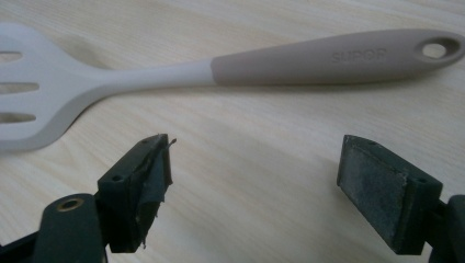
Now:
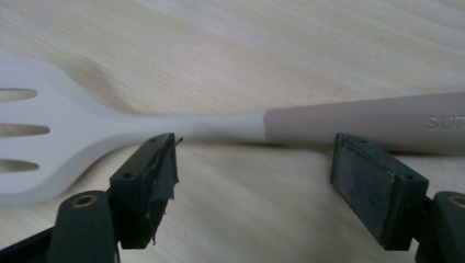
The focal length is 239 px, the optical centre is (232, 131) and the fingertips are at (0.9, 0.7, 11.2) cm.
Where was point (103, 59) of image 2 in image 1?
[90, 34]
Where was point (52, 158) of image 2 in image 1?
[44, 109]
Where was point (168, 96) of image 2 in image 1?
[143, 55]
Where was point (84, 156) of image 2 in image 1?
[73, 106]
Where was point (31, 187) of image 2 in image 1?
[32, 135]
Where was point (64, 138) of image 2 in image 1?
[52, 92]
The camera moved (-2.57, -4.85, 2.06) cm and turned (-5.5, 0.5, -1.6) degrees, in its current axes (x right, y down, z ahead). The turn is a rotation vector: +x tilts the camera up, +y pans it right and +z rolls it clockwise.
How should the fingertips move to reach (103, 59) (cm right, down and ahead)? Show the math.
Match in image 1: (90, 34)
Lens distortion: small
Corrected for the turn = (90, 34) rotated by (5.5, -0.5, 1.6) degrees = (84, 1)
Shift in y = 1 − 59 = -58 px
Pixels from centre = 1 − 131 = -130 px
Depth = (focal length × move down − pixels from centre × move ahead) ÷ shift = (239 × (-4.85) − (-130) × 2.06) ÷ (-58) = (-1159.15 − (-267.8)) ÷ (-58) = -891.35 ÷ (-58) = 15.4 cm
Right of the camera = (x − centre x) × depth ÷ focal length = (103 − 232) × 15.4 ÷ 239 = -8.3 cm
Down from the camera = (y − centre y) × depth ÷ focal length = (59 − 131) × 15.4 ÷ 239 = -4.6 cm
From the fingertips = (right, down, depth) − fingertips = (-8.3, -4.6, 15.4) − (0.9, 0.7, 11.2) = (-9.2, -5.3, 4.2) cm
Would closing now pinch that exact spot? no
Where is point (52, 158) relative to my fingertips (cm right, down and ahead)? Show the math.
Match in image 1: (44, 109)
Lens distortion: small
Corrected for the turn = (44, 109) rotated by (5.5, -0.5, 1.6) degrees = (39, 80)
Shift in y = 80 − 158 = -78 px
Pixels from centre = 80 − 131 = -51 px
Depth = (focal length × move down − pixels from centre × move ahead) ÷ shift = (239 × (-4.85) − (-51) × 2.06) ÷ (-78) = (-1159.15 − (-105.06)) ÷ (-78) = -1054.09 ÷ (-78) = 13.5 cm
Right of the camera ≈ -10.3 cm
Down from the camera ≈ 1.6 cm
From the fingertips = (right, down, depth) − fingertips = (-10.3, 1.6, 13.5) − (0.9, 0.7, 11.2) = (-11.2, 0.9, 2.3) cm
Would closing now pinch that exact spot? no
